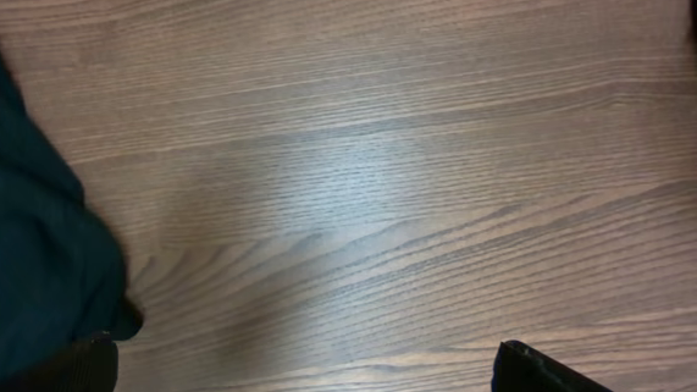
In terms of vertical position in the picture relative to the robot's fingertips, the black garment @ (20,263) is further up.
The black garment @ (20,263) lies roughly 31 centimetres from the fingertips.
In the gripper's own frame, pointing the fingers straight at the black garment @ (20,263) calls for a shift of 23 centimetres left and 10 centimetres down.
